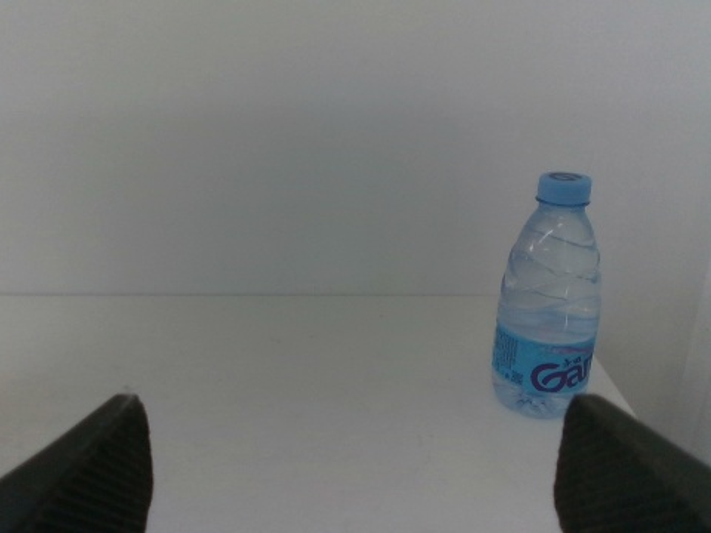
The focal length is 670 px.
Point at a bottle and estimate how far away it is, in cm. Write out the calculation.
Position in the image: (548, 304)
Edges: (536, 416), (564, 171)
Span in pixels = sqrt((564 - 536)^2 + (416 - 171)^2) = 247 px
Physical span: about 16.6 cm
Depth = focal length * physical span / span in pixels = 670 * 16.6 / 247 = 45.0 cm
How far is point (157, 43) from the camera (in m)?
0.57
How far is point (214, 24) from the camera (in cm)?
56.5
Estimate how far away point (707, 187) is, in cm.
60.9
